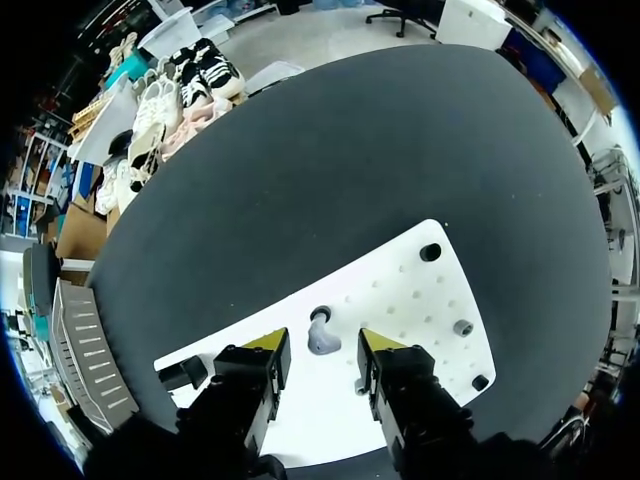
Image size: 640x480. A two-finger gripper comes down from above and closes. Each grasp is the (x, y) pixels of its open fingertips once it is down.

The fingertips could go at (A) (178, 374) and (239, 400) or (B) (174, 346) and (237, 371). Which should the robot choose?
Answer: B

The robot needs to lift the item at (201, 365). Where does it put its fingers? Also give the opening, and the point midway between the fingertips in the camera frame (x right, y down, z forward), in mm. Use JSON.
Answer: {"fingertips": [[183, 335], [223, 395]], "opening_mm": 58, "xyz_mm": [-97, 92, 130]}

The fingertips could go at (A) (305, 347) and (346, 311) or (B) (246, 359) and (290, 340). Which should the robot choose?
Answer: A

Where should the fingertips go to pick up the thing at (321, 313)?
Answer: [[297, 339], [349, 309]]

